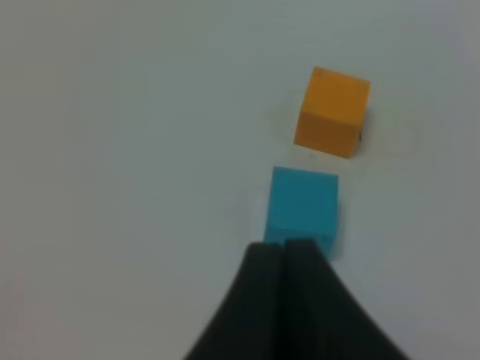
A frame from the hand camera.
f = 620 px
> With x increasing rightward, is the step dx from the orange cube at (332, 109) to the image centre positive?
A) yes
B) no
B
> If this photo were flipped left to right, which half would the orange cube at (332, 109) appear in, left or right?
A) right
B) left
B
